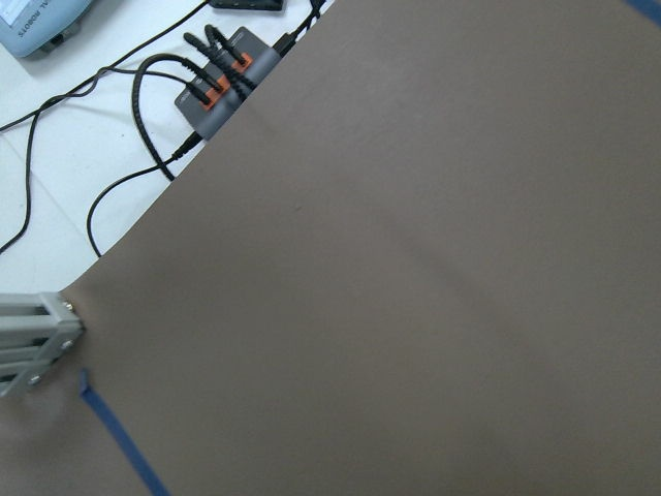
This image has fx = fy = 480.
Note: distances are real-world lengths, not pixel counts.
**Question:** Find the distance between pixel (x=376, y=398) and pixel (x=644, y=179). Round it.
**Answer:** 19 cm

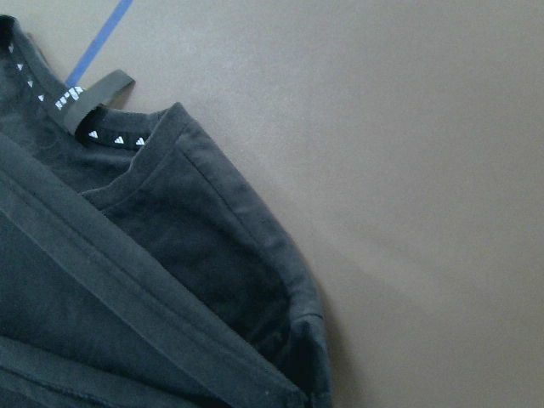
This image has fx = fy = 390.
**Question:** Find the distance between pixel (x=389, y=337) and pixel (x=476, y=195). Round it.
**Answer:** 8 cm

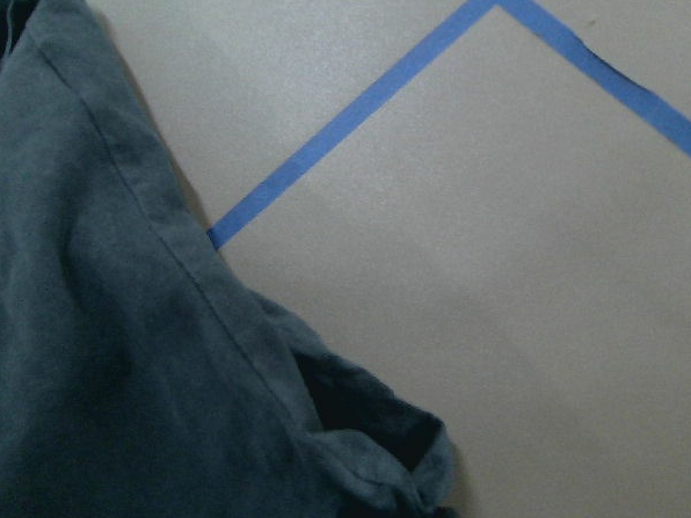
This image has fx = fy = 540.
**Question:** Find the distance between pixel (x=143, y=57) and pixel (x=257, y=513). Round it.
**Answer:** 21 cm

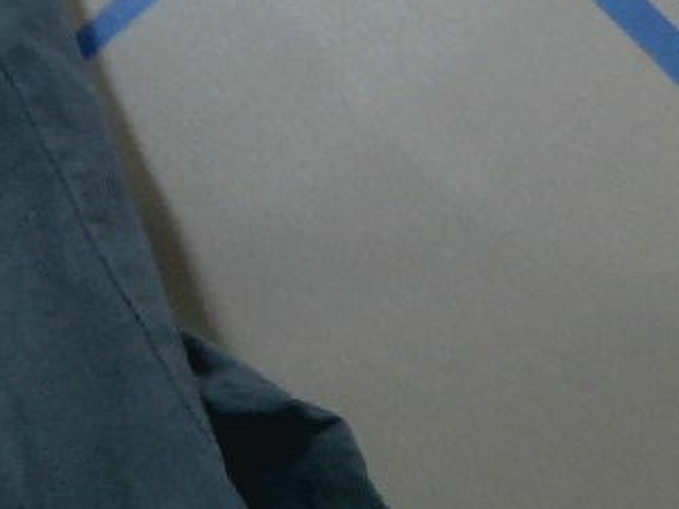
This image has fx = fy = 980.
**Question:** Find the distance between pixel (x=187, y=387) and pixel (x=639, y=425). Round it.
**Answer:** 11 cm

